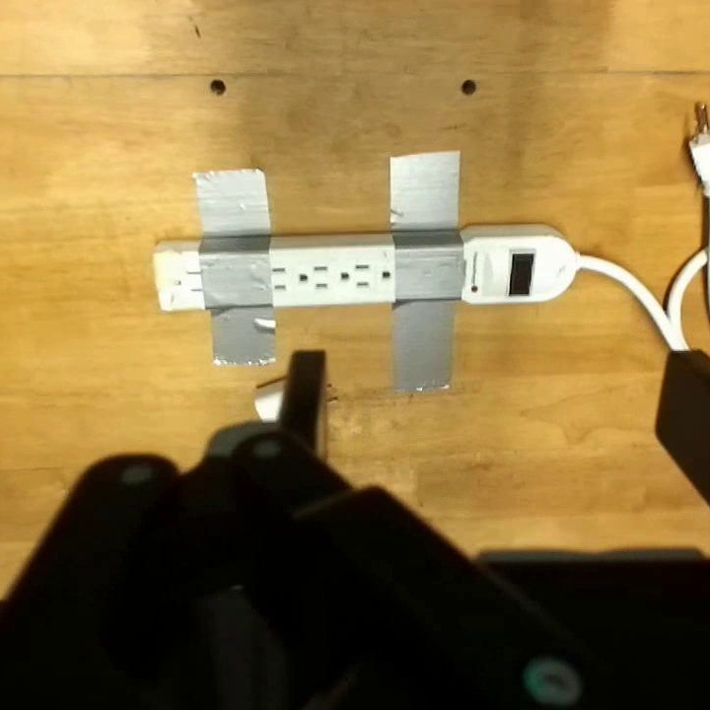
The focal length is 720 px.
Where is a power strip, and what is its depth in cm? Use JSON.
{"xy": [331, 267], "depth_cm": 49.9}
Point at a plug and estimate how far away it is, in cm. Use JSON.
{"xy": [708, 144], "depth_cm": 48.0}
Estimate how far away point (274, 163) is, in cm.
49.2
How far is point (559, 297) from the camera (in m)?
0.550
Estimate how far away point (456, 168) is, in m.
0.498
